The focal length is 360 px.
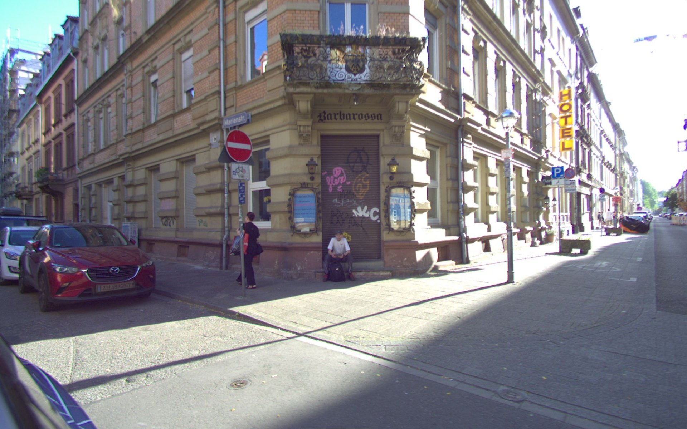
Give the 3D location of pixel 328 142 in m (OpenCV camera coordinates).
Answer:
(-0.24, -1.71, 8.91)

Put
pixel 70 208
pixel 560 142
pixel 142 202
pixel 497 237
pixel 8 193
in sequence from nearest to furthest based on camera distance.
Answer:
pixel 497 237, pixel 142 202, pixel 560 142, pixel 70 208, pixel 8 193

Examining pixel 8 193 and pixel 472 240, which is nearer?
pixel 472 240

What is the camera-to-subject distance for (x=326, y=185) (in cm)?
891

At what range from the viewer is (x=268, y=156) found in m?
10.5

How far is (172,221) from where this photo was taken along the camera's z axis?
41.4ft

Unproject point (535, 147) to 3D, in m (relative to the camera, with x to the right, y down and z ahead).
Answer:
(9.73, -3.16, 17.65)

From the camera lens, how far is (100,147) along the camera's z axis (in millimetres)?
19255

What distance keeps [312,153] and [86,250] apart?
493cm

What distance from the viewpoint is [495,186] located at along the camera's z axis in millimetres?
12901

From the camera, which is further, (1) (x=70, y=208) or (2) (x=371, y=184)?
(1) (x=70, y=208)

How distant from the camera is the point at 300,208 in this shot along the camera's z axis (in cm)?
849

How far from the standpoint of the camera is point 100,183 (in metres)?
19.5

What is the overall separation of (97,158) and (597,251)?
23083mm

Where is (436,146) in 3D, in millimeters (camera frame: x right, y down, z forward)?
(2899, -1926, 10551)

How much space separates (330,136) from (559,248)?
34.4ft

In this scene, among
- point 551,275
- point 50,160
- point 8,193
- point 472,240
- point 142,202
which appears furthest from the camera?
point 8,193

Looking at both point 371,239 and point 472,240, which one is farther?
point 472,240

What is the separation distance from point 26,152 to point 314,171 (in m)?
38.1

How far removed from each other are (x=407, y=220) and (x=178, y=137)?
27.0ft

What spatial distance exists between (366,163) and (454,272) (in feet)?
11.0

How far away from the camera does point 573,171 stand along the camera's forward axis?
13.1 m

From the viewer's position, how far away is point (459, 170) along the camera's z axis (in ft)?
35.6
